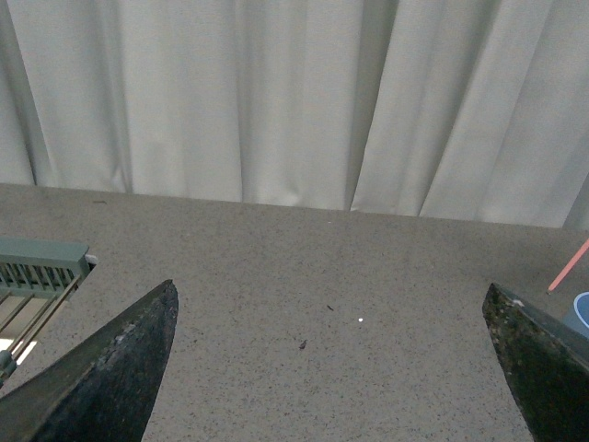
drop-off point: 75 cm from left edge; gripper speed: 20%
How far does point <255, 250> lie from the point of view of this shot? 0.565 metres
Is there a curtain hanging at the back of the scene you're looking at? Yes, a pale curtain hangs across the back.
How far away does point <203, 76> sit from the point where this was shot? 0.562 metres
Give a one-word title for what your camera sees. Tabletop
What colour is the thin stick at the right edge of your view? The thin stick is pink.
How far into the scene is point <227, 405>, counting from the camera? 0.354 metres
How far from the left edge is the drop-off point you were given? The drop-off point is 75 cm from the left edge.
